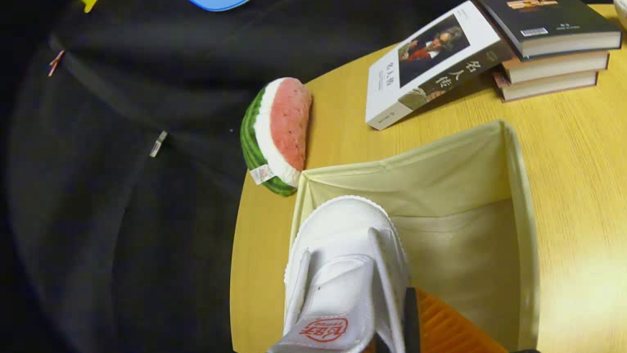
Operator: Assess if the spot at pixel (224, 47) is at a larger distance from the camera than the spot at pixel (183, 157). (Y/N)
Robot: N
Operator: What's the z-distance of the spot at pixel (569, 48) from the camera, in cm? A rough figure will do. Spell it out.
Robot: eighteen centimetres
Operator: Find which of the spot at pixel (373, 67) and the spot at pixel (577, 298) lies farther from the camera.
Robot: the spot at pixel (373, 67)
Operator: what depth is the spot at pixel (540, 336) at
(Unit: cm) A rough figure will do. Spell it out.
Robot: seventeen centimetres
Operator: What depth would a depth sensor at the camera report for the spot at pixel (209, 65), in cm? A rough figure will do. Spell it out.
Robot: seventy-one centimetres
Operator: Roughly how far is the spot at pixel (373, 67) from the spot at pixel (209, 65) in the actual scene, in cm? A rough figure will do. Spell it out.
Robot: fifty-one centimetres
